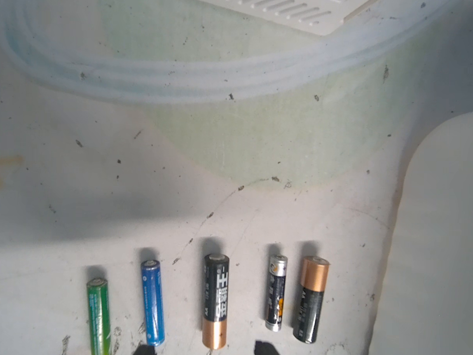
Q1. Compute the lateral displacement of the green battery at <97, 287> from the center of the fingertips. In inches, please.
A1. 2.1 inches left

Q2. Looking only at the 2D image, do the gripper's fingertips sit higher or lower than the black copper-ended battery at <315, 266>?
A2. Lower

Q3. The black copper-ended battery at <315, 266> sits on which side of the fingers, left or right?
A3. Right

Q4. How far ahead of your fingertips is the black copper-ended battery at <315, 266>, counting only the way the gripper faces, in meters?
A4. 0.058 meters

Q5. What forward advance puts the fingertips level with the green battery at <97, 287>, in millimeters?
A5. 36 millimeters

